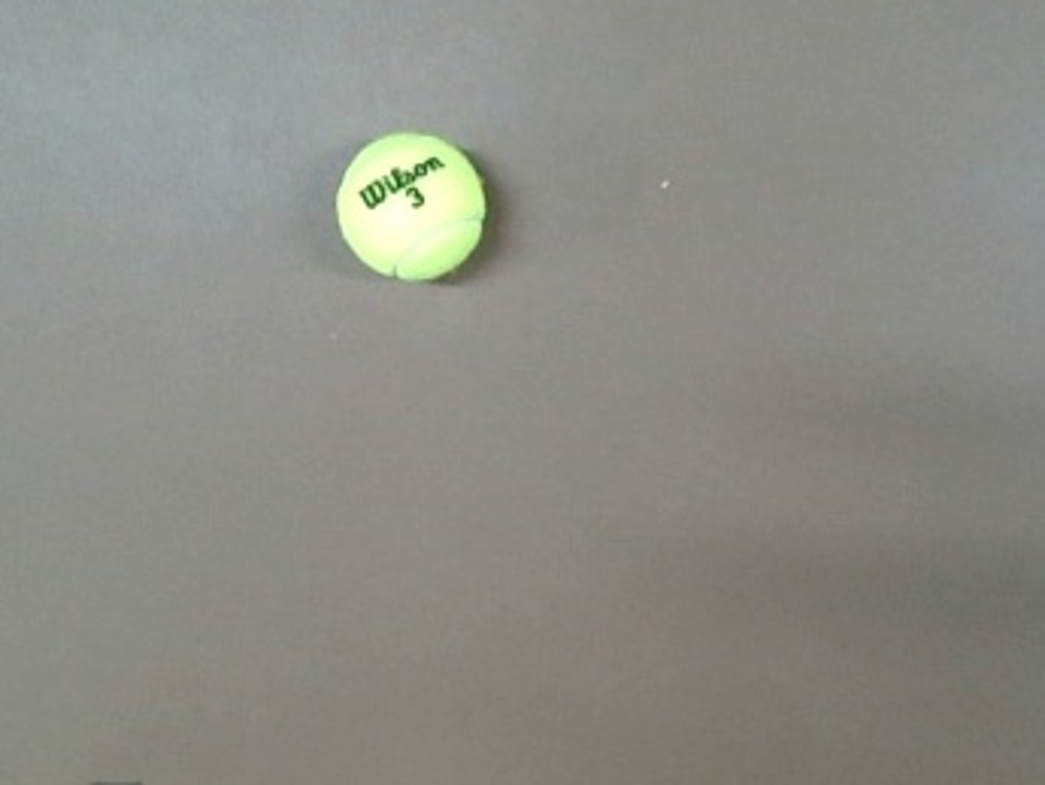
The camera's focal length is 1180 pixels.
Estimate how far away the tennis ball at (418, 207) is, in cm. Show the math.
Physical span ≈ 6.8 cm
Edge pixels: (337, 207), (486, 207)
Span in the image = 486 - 337 = 149 px
Distance = focal length · physical span / span in the image = 1180 · 6.8 / 149 = 53.9 cm
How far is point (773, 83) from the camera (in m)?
0.578
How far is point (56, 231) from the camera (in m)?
0.598
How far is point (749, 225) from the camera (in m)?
0.589
